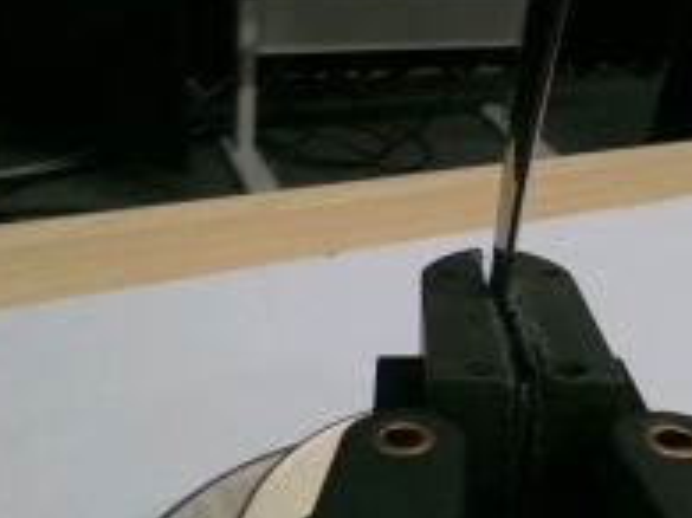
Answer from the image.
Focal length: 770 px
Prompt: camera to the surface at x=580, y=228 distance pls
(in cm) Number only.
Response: 44.7

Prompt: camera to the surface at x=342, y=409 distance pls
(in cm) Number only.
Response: 31.9

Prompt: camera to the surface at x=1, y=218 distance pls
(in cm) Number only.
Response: 154.3

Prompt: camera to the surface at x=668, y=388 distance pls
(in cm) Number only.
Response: 34.2

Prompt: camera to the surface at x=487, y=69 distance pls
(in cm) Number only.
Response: 236.0

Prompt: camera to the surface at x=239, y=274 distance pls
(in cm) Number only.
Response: 38.2

